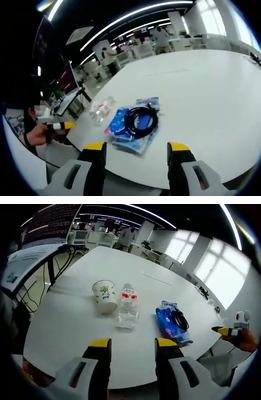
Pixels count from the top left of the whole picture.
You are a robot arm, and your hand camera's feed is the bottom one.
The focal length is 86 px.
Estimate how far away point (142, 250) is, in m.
2.98
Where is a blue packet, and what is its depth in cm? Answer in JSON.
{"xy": [171, 323], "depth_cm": 28.9}
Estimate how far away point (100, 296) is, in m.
0.21
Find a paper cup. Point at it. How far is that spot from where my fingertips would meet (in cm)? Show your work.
Where the fingertips would meet: at (131, 334), depth ≈ 12.4 cm
Paper cup: at (104, 296), depth ≈ 21.1 cm
Ahead = object depth - fingertip depth = 21.1 - 12.4 = 8.7 cm
Right of the fingertips ≈ -7.0 cm
Down from the fingertips ≈ -6.3 cm
Distance = sqrt(ahead^2 + right^2 + down^2) = sqrt(8.7^2 + (-7.0)^2 + (-6.3)^2) = 12.8 cm
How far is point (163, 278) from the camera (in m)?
0.71
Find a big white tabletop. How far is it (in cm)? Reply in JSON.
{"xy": [73, 314], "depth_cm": 19.6}
